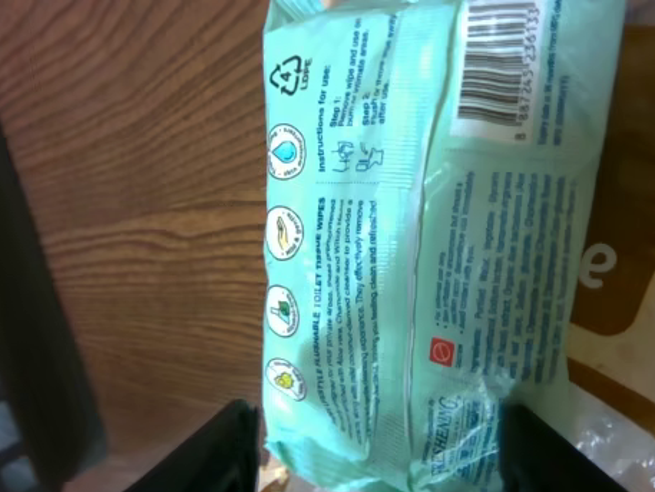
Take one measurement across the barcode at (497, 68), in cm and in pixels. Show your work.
Physical span ~ 1.2 cm
Endpoints: (464, 65), (535, 72)
Apparent span = sqrt((535 - 464)**2 + (72 - 65)**2) = 71 px
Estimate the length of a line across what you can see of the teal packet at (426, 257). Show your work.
Physical span ~ 6.8 cm
Endpoints: (265, 257), (578, 257)
Apparent span = 578 - 265 = 313 px
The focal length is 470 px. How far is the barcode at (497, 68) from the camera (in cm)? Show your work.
Depth = focal length * physical span / apparent span = 470 * 1.2 / 71 = 7.9 cm
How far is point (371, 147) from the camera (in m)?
0.091
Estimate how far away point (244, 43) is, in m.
0.163
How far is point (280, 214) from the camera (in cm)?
10.5
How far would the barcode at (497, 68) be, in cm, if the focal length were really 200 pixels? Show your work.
Depth = focal length * physical span / apparent span = 200 * 1.2 / 71 = 3.4 cm
